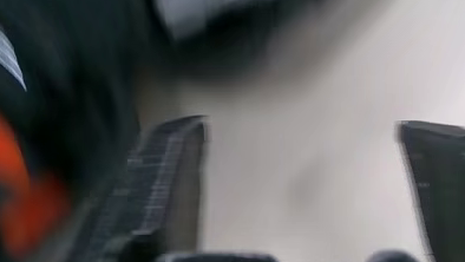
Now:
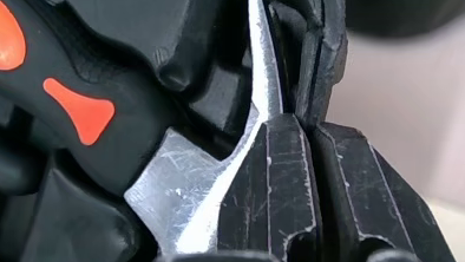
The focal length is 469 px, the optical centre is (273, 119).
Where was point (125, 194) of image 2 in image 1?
out of view
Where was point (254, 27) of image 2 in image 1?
out of view
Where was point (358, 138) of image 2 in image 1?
on the gripper
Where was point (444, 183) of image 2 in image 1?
out of view
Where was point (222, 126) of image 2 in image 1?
out of view
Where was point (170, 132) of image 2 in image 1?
out of view
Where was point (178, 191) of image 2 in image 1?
out of view
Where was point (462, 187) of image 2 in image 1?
out of view
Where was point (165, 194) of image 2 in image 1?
out of view
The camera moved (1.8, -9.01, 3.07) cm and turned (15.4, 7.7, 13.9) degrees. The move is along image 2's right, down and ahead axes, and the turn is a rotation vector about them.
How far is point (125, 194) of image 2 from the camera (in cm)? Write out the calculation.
In image 1: out of view, so can't triangulate
Depth ≈ 13.2 cm
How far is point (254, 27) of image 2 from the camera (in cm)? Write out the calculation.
In image 1: out of view, so can't triangulate
Depth ≈ 13.1 cm
